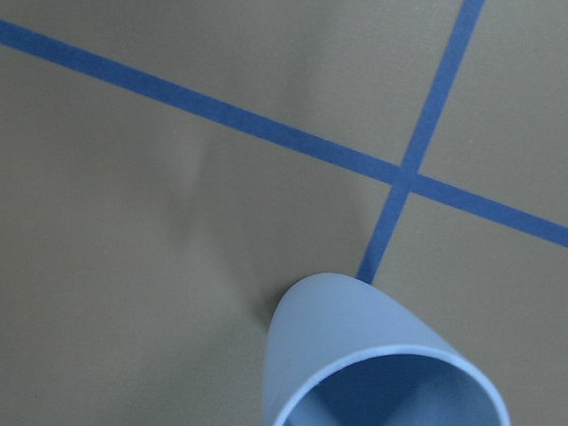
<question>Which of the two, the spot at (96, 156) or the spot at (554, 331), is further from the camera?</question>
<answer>The spot at (554, 331)</answer>
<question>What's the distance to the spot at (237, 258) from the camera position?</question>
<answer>~22.9 centimetres</answer>
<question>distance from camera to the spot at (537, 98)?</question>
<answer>~22.9 centimetres</answer>
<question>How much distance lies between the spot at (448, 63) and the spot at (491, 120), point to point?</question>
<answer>~3.6 centimetres</answer>
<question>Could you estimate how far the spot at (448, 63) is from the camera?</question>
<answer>~22.1 centimetres</answer>
